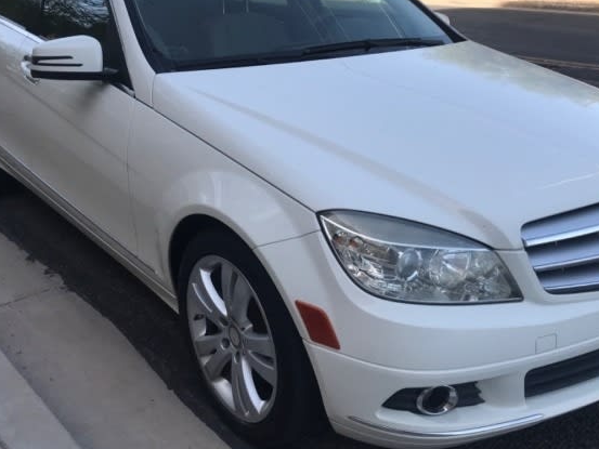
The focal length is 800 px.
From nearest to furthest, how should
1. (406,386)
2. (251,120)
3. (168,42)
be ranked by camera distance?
(406,386)
(251,120)
(168,42)

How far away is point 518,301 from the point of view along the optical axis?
2302 mm

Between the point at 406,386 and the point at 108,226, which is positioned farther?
the point at 108,226

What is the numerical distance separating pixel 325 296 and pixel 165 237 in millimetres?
915

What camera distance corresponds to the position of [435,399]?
2.35m

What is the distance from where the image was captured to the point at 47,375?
11.1 feet

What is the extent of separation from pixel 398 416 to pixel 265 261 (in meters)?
0.60

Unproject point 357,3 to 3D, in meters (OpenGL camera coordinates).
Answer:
(0.29, 1.11, -4.02)

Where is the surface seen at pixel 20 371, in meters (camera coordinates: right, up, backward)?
(-1.16, -0.61, -3.41)

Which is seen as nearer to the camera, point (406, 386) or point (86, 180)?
point (406, 386)

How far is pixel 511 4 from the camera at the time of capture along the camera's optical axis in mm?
17677

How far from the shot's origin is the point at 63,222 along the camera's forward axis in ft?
16.4

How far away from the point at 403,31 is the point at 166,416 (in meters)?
2.11

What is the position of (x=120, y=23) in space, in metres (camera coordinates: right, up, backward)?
(-0.74, 0.83, -3.36)

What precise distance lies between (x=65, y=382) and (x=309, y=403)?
1.27m

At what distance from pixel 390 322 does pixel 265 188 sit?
0.60 meters

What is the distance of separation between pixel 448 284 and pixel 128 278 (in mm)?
2381

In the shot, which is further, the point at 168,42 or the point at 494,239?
the point at 168,42

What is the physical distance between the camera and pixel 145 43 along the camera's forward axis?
3.27 meters

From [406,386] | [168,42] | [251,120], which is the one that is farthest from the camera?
[168,42]

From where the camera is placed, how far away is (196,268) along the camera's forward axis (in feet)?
9.46

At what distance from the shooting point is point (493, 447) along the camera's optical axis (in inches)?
111

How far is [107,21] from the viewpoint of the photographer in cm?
347
